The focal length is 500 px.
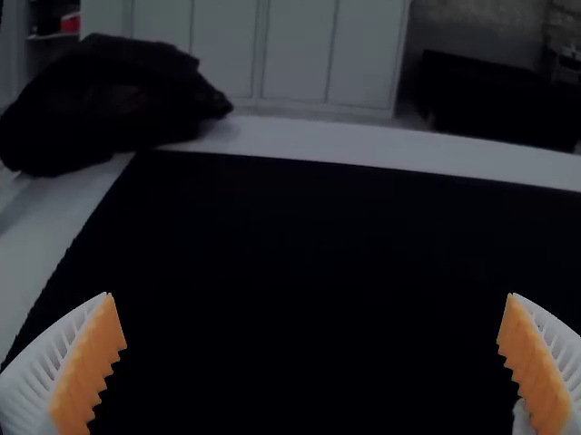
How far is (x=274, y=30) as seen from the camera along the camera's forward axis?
3.212 metres

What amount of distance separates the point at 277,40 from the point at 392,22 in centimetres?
81.2

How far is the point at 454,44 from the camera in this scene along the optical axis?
12.344ft

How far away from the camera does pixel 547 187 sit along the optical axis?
2.910 ft

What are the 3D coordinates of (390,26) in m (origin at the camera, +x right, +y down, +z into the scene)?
(0.512, -1.387, 3.191)

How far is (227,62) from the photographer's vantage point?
332.1 cm

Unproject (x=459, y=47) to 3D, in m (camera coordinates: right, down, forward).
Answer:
(1.190, -1.492, 3.774)

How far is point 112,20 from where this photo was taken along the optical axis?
2.931m

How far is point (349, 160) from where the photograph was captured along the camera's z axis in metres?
0.874

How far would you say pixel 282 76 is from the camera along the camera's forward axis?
339.4 cm

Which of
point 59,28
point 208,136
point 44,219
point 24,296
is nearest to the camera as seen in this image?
point 24,296

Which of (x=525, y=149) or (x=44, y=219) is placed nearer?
(x=44, y=219)

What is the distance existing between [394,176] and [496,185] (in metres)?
0.190

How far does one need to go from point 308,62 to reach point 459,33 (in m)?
1.372

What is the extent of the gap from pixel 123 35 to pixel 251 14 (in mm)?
942

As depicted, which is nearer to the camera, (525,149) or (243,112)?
(525,149)

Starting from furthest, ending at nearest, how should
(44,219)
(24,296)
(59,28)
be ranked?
(59,28) → (44,219) → (24,296)

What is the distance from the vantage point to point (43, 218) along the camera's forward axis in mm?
609

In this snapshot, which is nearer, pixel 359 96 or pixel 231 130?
pixel 231 130

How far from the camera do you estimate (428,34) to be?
3720 mm

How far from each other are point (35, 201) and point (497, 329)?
0.656 m

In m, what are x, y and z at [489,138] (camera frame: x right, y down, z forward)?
(1.140, -0.583, 3.085)

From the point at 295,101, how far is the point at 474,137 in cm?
128.3
